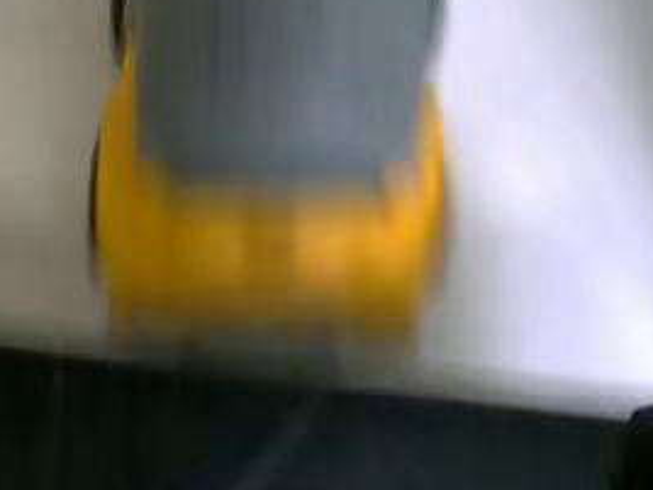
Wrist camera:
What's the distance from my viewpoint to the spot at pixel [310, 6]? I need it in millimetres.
96mm.
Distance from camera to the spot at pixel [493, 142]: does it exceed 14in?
No.
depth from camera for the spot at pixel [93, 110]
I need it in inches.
6.4in.
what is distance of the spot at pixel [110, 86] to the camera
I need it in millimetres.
164mm.
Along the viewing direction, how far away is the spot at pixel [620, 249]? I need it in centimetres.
17.1cm.
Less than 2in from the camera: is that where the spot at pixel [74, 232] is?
No.
